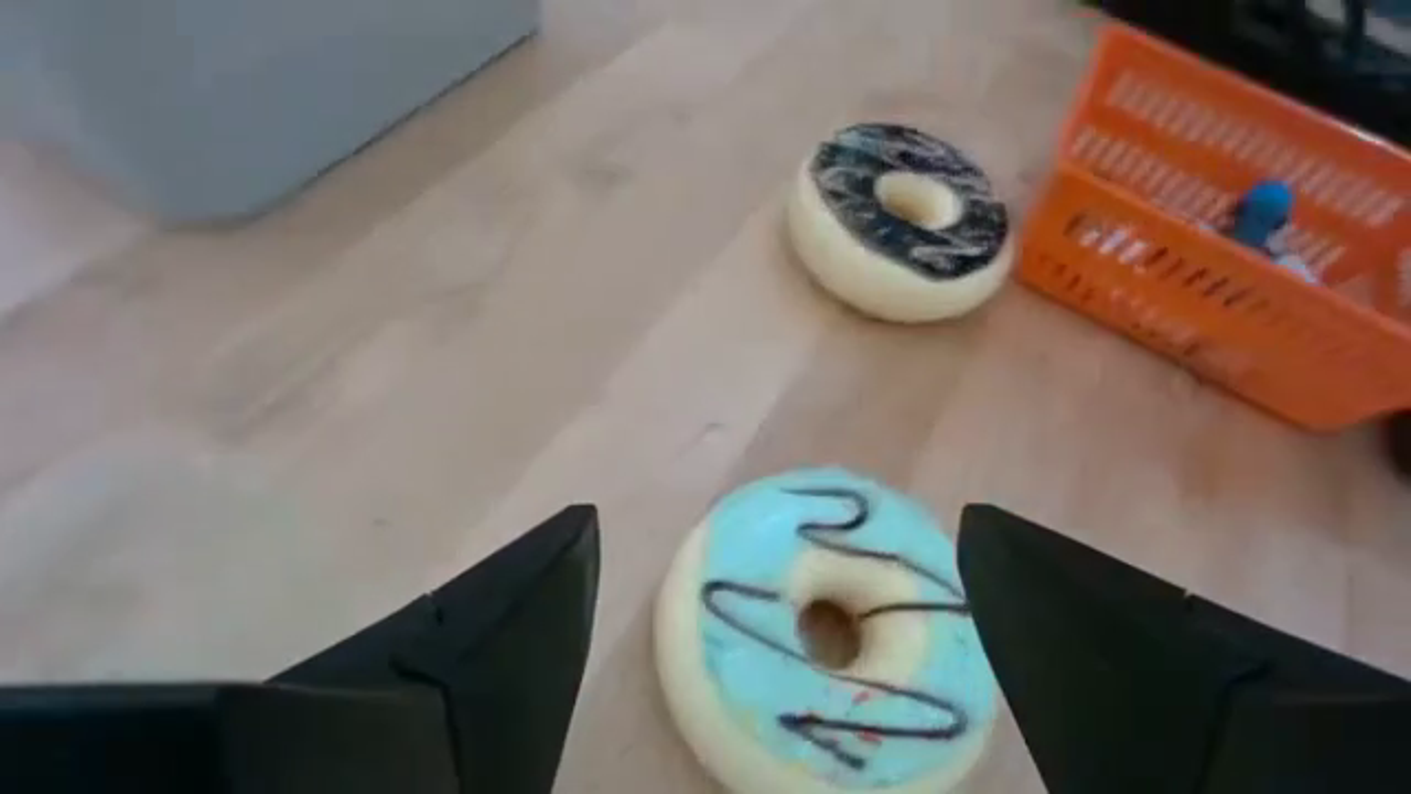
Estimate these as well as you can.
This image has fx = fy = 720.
Operator: In three-dimensional space, how far apart are the orange basket near (1182, 133) and the donut near (898, 217)?
Robot: 6.0 inches
Operator: For my lab report, what is the width of the donut near (898, 217)?
Robot: 3.1 inches
Operator: The orange basket or the donut near (898, 217), which one's closer?
Robot: the donut
